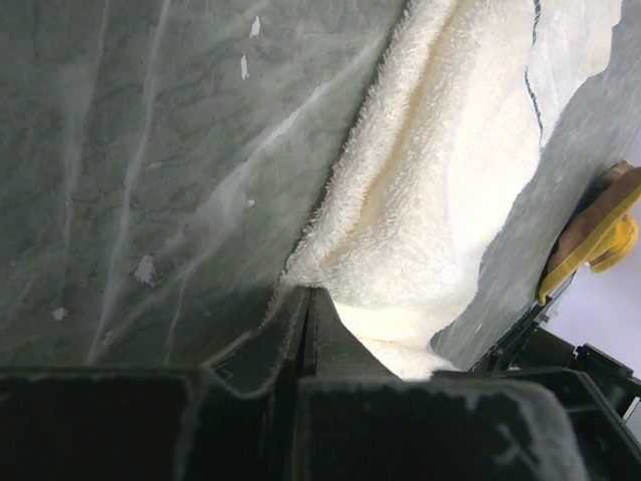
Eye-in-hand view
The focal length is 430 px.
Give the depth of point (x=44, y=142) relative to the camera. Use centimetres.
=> The depth is 7.7 centimetres.
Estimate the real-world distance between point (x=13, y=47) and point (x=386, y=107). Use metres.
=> I get 0.098 metres.
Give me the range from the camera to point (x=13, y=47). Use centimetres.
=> That's 6.8 centimetres.
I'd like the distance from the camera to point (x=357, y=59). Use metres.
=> Estimated at 0.126 metres.
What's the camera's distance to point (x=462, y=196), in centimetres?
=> 18.2 centimetres from the camera.
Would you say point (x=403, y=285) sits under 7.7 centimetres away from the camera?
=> No
